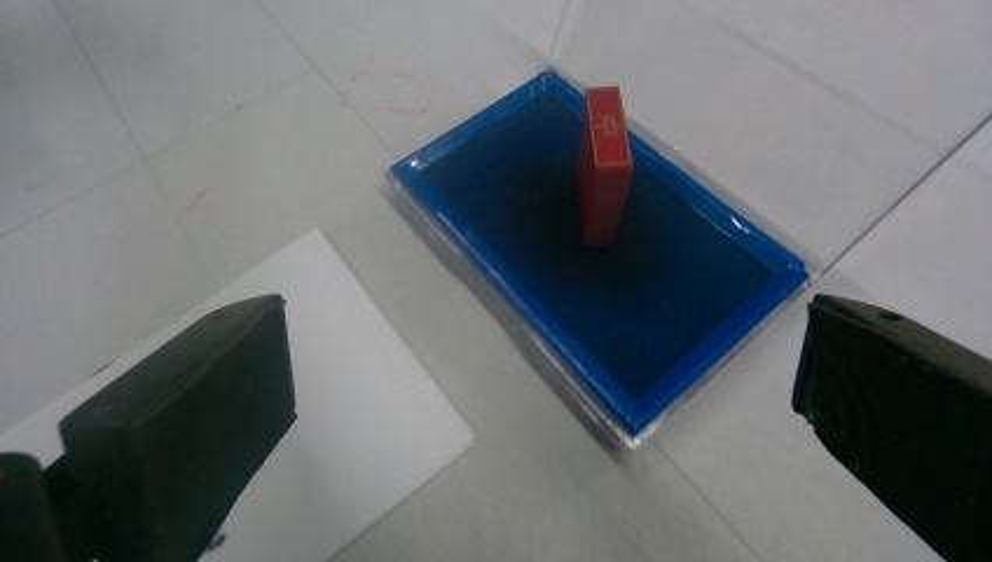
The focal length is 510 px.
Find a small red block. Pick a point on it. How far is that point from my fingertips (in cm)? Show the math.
Where the fingertips would meet: at (534, 319), depth ≈ 11.2 cm
Small red block: at (607, 165), depth ≈ 13.9 cm
Ahead = object depth - fingertip depth = 13.9 - 11.2 = 2.7 cm
Right of the fingertips ≈ 2.2 cm
Down from the fingertips ≈ -4.0 cm
Straight-line distance = √(ahead² + right² + down²) = √(2.7² + 2.2² + (-4.0)²) = 5.3 cm
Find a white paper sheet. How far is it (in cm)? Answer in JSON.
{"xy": [340, 387], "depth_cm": 17.5}
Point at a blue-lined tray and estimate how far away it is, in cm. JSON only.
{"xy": [700, 364], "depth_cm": 15.4}
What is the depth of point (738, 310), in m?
0.162
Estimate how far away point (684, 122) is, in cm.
22.0
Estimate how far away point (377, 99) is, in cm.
24.1
